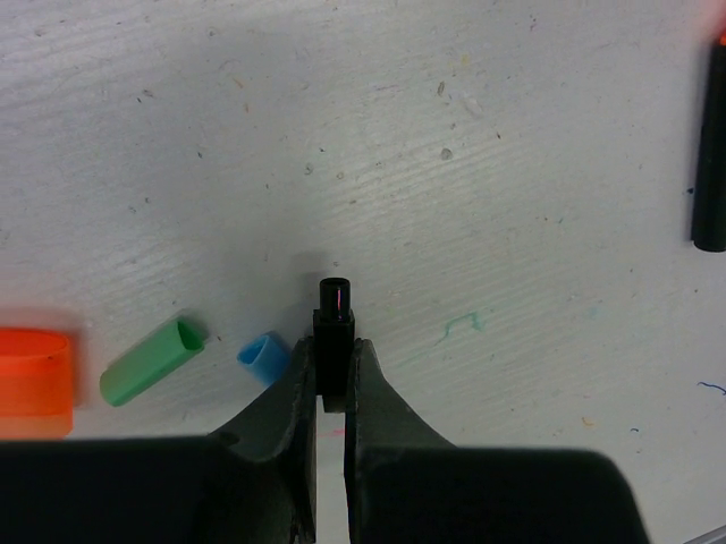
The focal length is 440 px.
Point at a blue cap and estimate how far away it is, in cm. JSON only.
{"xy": [263, 356], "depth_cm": 14.1}
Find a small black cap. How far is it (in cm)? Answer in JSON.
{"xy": [334, 298], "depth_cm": 13.4}
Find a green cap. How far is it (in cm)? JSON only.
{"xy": [151, 360], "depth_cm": 13.1}
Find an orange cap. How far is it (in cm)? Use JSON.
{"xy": [34, 380], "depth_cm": 12.1}
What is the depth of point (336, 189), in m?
0.131
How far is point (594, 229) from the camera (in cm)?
15.9
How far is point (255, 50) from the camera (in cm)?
11.1
